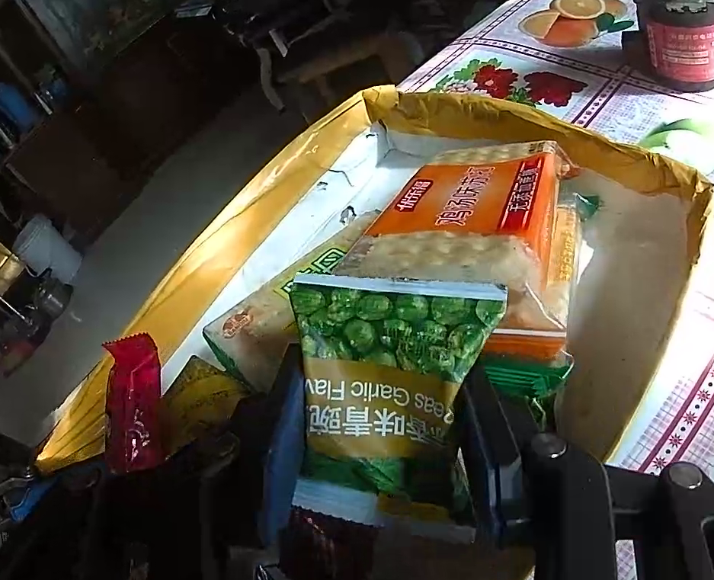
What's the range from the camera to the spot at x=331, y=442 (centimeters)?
About 10.7 centimeters.
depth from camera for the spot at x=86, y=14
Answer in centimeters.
It's about 201.2 centimeters away.
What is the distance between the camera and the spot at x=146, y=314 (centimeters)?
I'd say 20.8 centimeters.
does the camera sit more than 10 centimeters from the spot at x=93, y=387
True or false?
True.
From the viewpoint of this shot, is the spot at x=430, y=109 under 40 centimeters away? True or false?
True.
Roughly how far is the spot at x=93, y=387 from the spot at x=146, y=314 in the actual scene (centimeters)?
Looks like 4.7 centimeters.
